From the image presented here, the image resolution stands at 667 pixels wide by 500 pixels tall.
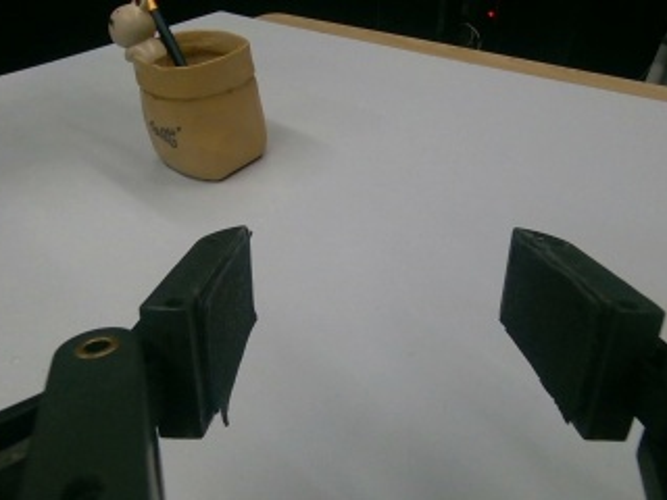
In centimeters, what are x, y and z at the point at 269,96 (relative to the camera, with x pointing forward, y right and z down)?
(40.8, -5.7, -13.8)

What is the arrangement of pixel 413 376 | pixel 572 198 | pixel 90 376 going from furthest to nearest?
pixel 572 198 → pixel 413 376 → pixel 90 376

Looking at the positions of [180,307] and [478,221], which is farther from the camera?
[478,221]

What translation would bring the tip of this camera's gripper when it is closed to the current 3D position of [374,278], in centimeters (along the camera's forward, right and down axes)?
(11.5, 0.9, 0.8)

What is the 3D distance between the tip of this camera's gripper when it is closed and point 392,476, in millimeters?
82

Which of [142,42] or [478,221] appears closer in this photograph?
[478,221]

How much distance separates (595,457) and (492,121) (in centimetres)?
25.8

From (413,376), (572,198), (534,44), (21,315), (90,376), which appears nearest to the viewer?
(90,376)

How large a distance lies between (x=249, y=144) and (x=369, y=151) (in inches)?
3.34

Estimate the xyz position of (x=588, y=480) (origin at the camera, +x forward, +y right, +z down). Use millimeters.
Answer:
(146, 84, 76)

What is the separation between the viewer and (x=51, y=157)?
0.35m

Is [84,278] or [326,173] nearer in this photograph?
[84,278]

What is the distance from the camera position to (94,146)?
357 millimetres

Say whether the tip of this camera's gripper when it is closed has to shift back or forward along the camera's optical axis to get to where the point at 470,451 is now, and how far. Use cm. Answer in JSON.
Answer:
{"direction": "forward", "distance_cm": 4.5}

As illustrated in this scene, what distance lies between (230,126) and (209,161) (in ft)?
0.09

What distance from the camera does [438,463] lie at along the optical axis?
155 millimetres

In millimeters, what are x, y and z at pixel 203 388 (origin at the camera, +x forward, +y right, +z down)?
(75, -21, 23)

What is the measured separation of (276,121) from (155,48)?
111 mm

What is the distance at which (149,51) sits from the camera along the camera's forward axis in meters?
0.28

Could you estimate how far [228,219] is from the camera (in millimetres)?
272

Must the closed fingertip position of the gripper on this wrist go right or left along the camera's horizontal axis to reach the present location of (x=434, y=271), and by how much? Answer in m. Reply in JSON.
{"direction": "right", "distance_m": 0.040}

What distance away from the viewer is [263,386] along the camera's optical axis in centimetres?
18.4

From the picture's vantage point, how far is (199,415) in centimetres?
7.4

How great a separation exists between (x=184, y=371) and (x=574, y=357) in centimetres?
6.6

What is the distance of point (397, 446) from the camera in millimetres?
161

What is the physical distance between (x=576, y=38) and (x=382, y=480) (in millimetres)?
1697

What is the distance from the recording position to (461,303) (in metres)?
0.21
